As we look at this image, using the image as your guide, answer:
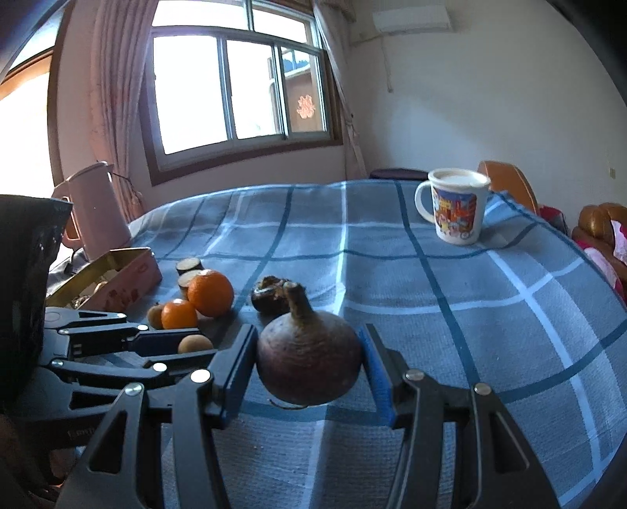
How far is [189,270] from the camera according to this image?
0.27 metres

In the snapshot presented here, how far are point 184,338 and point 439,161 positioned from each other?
2.55 metres

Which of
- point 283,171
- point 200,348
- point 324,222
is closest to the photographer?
point 200,348

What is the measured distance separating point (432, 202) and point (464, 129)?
2154 mm

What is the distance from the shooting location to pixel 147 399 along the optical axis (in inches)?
2.44

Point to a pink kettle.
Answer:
[97,211]

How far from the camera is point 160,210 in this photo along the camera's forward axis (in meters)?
0.52

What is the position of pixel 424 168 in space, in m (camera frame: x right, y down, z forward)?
(1.216, -1.017, 2.096)

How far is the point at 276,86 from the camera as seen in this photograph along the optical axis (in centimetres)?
154.0

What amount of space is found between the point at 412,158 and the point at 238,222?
92.18 inches

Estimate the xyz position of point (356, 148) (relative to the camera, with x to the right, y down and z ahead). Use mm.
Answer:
(513, -1231, 2209)

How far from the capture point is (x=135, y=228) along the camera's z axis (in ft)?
1.75

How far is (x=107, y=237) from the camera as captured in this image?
41.3cm

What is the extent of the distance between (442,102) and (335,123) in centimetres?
112.7

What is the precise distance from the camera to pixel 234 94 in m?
1.33

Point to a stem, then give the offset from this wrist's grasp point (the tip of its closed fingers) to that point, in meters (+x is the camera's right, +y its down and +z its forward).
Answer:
[299, 303], offset (-0.004, -0.022, -0.028)

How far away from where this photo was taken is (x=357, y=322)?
19.4 centimetres

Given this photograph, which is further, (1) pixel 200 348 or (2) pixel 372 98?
(2) pixel 372 98
